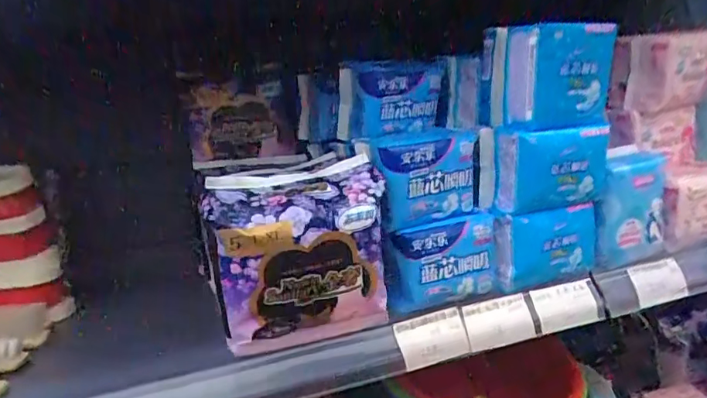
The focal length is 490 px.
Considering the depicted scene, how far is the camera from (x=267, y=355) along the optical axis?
42.3 cm

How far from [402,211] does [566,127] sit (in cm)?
18.2

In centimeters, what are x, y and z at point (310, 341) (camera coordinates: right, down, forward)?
(-3.8, 12.5, 43.2)

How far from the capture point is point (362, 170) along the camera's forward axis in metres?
0.44

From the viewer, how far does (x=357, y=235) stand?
411mm

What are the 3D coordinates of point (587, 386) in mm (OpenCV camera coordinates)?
(281, 225, 588)

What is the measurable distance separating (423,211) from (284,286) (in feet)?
0.50

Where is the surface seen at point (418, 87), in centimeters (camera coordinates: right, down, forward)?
(7.2, -12.4, 54.8)

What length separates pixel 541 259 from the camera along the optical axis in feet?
1.64

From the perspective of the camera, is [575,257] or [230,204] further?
[575,257]

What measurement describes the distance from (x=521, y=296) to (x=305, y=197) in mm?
246

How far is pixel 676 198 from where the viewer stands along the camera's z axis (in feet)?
1.80

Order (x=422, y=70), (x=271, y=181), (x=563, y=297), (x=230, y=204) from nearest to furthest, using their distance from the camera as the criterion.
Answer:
(x=230, y=204) < (x=271, y=181) < (x=563, y=297) < (x=422, y=70)

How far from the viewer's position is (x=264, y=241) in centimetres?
38.1

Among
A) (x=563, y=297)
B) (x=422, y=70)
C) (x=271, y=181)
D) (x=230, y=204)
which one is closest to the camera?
(x=230, y=204)

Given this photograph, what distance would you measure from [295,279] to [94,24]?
23.5 cm

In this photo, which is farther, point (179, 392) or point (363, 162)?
point (363, 162)

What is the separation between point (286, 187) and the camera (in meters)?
0.42

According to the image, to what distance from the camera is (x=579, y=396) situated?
0.58 m

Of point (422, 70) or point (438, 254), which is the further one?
point (422, 70)

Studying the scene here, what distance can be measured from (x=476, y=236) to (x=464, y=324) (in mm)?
85

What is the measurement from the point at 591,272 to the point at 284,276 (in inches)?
13.17

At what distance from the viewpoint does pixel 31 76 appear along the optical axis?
442 mm
